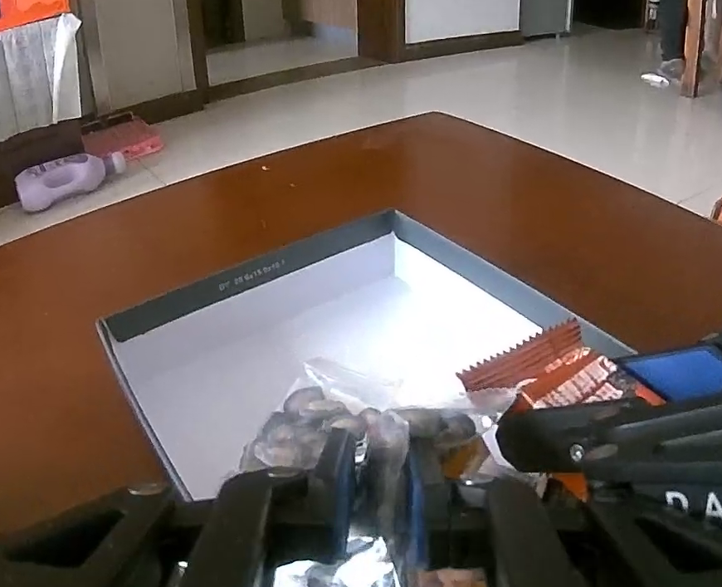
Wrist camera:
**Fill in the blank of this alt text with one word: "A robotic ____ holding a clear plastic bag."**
gripper

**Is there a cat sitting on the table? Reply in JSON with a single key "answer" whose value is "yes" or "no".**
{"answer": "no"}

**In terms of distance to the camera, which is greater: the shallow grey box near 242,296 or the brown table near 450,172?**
brown table

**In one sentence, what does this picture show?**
A black gripper holds a clear plastic bag of small dark items over an open shallow box on a brown table, with an orange-red wrapper nearby and a tiled floor behind.

